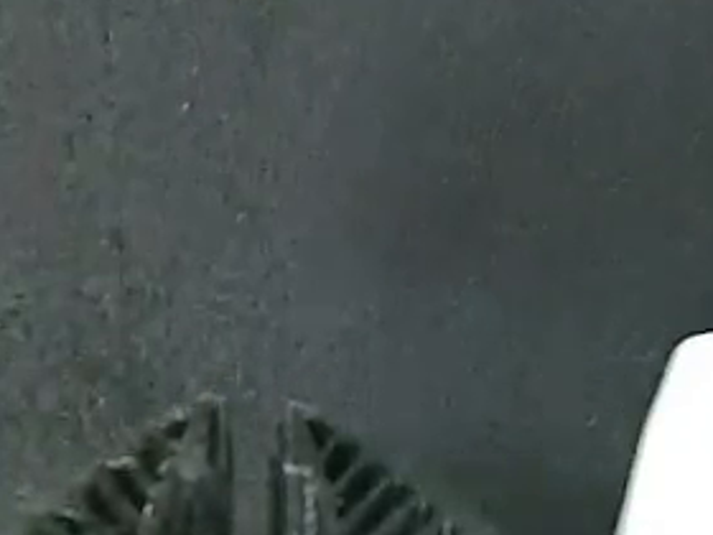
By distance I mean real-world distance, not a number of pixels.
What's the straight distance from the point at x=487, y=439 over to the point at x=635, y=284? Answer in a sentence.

In the real scene, the point at x=487, y=439 and the point at x=635, y=284 are separated by 3.1 centimetres, point to point.

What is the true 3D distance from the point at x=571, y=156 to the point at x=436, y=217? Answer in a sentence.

The straight-line distance between the point at x=571, y=156 and the point at x=436, y=217 is 2.1 centimetres.

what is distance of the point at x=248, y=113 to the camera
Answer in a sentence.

Seen from the camera, the point at x=248, y=113 lies at a depth of 15.8 centimetres.

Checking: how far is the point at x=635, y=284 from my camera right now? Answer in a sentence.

The point at x=635, y=284 sits 16.9 centimetres from the camera.

